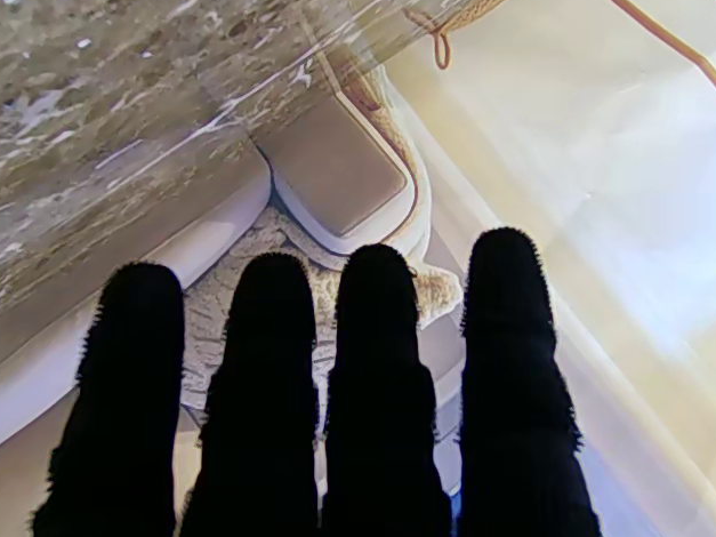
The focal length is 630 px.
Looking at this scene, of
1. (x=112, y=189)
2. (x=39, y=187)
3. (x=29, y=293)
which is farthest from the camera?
(x=29, y=293)

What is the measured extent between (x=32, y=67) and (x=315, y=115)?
14.43 inches

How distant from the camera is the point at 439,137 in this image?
53.6 centimetres

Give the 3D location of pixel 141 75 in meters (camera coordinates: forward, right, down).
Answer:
(0.217, -0.076, -0.068)

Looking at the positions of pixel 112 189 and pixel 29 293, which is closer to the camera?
pixel 112 189

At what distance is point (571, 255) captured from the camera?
526 millimetres

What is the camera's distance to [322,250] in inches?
20.50

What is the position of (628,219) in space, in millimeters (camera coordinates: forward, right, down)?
(536, 231, -42)

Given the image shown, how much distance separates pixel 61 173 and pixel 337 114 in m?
0.298

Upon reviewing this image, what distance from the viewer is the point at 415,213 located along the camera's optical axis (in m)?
0.519

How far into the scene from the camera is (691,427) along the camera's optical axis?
510mm

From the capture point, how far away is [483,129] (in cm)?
54.0

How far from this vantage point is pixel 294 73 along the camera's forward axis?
35.4cm

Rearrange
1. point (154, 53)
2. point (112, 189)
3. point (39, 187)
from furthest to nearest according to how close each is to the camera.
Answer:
point (112, 189)
point (39, 187)
point (154, 53)

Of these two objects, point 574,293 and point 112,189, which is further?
point 574,293

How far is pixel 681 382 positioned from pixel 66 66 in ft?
1.672

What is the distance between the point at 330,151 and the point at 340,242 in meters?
0.077

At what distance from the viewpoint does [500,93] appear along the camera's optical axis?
0.546 meters

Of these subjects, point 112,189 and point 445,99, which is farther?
point 445,99

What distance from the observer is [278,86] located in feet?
1.176

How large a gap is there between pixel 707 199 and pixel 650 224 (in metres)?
0.059

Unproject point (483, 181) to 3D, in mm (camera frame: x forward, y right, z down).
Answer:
(532, 107, -75)

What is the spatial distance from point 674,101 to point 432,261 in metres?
0.265
